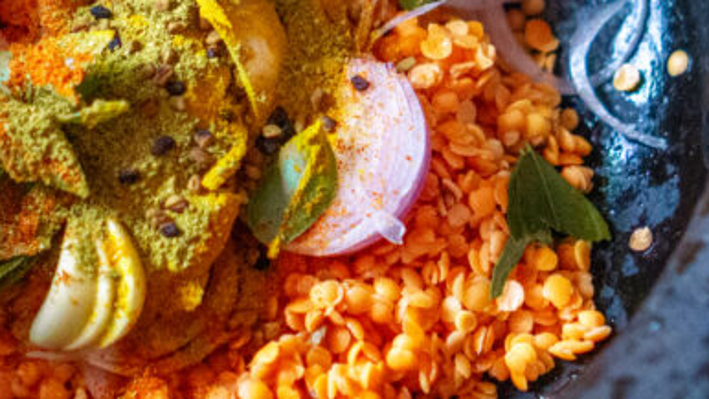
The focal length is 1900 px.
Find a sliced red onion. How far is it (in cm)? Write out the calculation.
Pixel: (371, 160)
Edges: (348, 252), (393, 68)
Span in pixels = √((393 − 348)² + (252 − 68)²) = 189 px
Actual span ≈ 3.1 cm
Depth = focal length × actual span ÷ span in pixels = 1900 × 3.1 ÷ 189 = 31.2 cm
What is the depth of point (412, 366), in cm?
30.3
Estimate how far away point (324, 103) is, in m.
0.317
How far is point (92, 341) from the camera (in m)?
0.303
